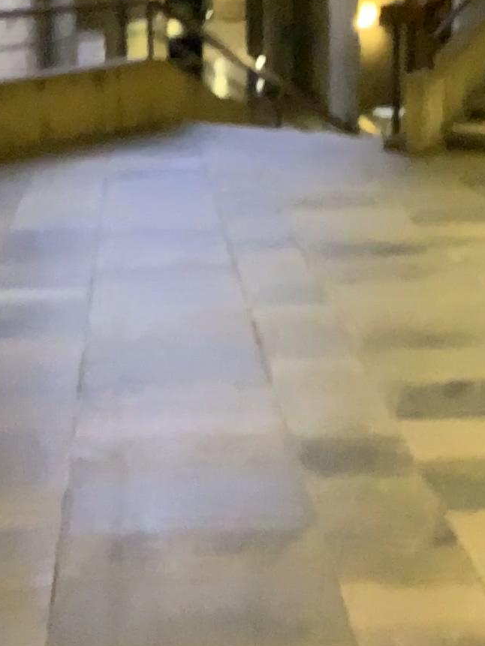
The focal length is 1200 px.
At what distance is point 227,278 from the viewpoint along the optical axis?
4902 millimetres

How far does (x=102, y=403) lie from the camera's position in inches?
144

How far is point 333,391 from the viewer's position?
147 inches

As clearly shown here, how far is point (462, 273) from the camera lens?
499 cm

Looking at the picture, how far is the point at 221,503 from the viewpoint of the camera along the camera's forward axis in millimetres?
3017

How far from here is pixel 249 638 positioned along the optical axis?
2.45m

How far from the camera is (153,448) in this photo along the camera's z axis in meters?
3.35
